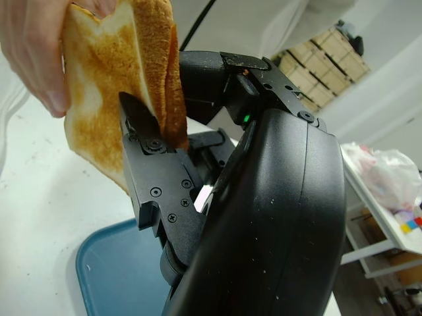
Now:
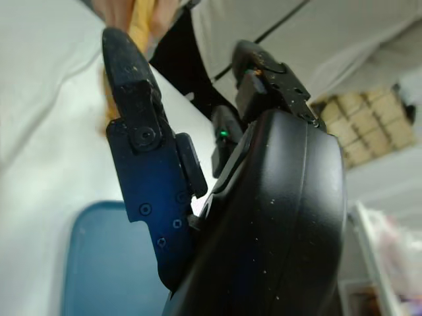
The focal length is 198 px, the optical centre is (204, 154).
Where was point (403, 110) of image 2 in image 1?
[350, 44]
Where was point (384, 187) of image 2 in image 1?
[351, 120]
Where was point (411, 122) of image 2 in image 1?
[360, 53]
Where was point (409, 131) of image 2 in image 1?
[361, 62]
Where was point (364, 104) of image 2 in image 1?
[315, 48]
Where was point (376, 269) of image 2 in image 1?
[364, 194]
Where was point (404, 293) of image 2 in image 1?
[394, 206]
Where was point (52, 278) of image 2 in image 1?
out of view
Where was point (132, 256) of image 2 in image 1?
[147, 270]
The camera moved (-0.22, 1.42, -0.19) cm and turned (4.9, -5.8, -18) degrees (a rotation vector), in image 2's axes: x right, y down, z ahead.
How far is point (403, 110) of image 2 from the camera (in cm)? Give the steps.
In image 1: (350, 44)
Lens distortion: too large to triangulate
Estimated depth ≈ 227.4 cm
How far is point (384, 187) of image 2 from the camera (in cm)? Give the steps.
In image 1: (351, 120)
Lens distortion: small
Corrected for the turn = (351, 120) rotated by (-4.9, 5.8, 18) degrees = (385, 189)
Shift in y = 189 - 187 = 2 px, too small to triangulate
Estimated depth ≈ 262.4 cm
